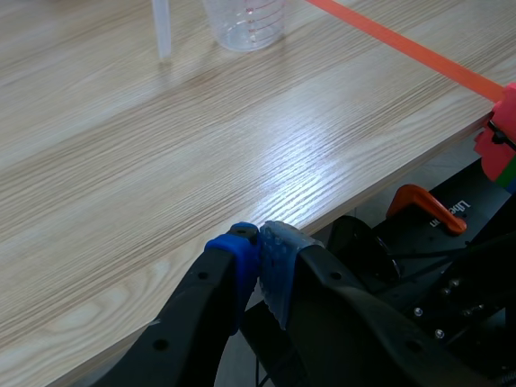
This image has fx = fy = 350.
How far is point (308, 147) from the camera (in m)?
0.28
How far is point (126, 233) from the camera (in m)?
0.26
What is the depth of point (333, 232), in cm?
50.2
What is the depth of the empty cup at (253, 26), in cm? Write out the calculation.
True size ≈ 7.2 cm
Opposite edges: (210, 26), (283, 26)
Apparent size = 283 - 210 = 73 px
Distance from the camera = focal length × true size / apparent size = 350 × 7.2 / 73 = 34.5 cm
